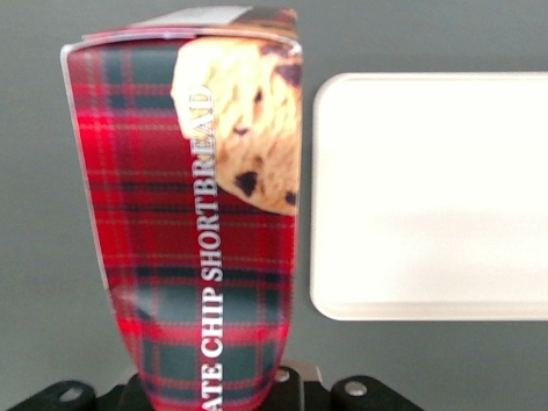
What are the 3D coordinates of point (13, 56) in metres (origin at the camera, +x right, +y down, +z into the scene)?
(-0.259, -0.148, 0.430)

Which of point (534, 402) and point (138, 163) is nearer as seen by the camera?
point (138, 163)

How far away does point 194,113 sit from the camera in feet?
0.233

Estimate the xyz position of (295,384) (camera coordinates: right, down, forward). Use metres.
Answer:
(0.005, 0.045, 0.114)

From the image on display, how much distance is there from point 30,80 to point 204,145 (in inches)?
17.58

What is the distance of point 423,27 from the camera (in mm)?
437

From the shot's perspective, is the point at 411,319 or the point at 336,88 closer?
the point at 336,88

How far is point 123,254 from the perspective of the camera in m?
0.082

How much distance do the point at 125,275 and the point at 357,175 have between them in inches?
15.76

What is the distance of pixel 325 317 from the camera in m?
0.512

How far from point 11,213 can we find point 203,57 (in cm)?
49.2

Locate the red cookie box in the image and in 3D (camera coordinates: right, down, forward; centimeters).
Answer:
(200, 221), at (-1.3, 0.3, 7.9)

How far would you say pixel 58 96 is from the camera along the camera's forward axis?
43.9 cm

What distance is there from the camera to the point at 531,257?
497 mm

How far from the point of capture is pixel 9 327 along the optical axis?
514 millimetres

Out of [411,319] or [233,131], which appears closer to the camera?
[233,131]

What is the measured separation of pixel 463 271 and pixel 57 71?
0.471 metres

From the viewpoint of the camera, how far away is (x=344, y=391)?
109 millimetres
